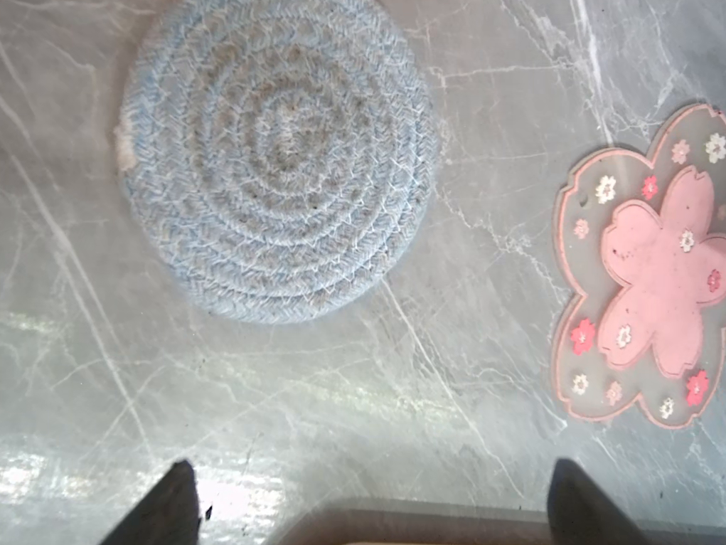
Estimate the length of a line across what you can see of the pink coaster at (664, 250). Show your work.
True span ≈ 14.4 cm
Edge pixels: (659, 424), (665, 126)
Span in pixels = √((665 - 659)² + (424 - 126)²) = 298 px
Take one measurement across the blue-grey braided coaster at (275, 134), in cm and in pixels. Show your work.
True span ≈ 10.2 cm
Edge pixels: (143, 225), (411, 52)
Span in pixels = √((411 - 143)² + (225 - 52)²) = 319 px
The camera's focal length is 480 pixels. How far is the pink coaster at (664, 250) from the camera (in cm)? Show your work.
Depth = focal length · true span / span in pixels = 480 · 14.4 / 298 = 23.2 cm
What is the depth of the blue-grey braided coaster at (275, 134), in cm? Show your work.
Depth = focal length · true span / span in pixels = 480 · 10.2 / 319 = 15.3 cm
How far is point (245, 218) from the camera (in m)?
0.153
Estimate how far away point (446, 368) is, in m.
0.196
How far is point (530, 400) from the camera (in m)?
0.215
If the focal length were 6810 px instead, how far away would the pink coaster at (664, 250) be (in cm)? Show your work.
Depth = focal length · true span / span in pixels = 6810 · 14.4 / 298 = 329.1 cm
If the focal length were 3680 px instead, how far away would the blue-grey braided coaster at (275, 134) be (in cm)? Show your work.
Depth = focal length · true span / span in pixels = 3680 · 10.2 / 319 = 117.7 cm
